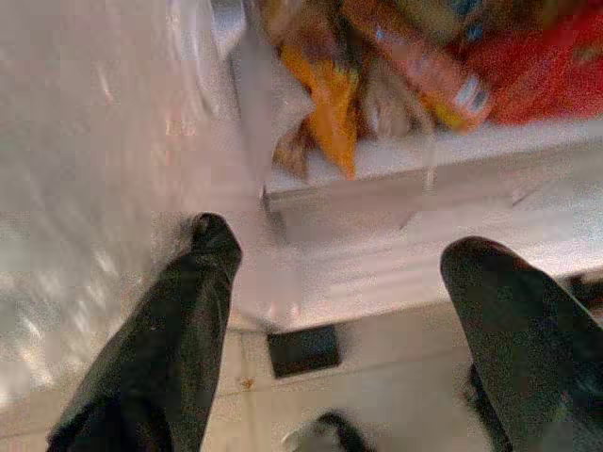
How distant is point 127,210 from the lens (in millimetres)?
80

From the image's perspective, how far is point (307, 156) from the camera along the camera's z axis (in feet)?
0.985

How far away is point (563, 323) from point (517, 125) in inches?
11.24

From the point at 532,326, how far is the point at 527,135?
28.7cm

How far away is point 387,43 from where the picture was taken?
25.8 centimetres

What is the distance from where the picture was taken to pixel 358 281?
557mm

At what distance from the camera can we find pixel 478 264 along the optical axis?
87 mm

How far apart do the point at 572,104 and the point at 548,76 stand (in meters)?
0.034

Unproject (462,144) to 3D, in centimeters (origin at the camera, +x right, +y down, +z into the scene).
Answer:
(12.2, -6.1, 30.0)

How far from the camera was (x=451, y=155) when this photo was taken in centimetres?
30.4

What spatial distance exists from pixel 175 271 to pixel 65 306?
0.064 feet

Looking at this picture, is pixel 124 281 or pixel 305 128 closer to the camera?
pixel 124 281

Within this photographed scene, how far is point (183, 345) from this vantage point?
6.3cm

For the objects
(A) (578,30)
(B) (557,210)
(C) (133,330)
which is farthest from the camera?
(B) (557,210)

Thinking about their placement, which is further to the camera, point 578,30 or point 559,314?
point 578,30

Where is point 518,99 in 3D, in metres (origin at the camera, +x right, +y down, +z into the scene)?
(0.161, -0.093, 0.289)

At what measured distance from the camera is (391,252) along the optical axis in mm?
562

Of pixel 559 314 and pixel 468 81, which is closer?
pixel 559 314

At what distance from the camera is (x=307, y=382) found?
634 mm

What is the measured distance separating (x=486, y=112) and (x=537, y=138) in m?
0.056

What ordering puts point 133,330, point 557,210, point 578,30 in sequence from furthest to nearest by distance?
point 557,210 > point 578,30 > point 133,330

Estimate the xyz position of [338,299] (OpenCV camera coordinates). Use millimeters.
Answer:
(48, 111, 556)

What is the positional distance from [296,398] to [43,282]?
0.627 metres
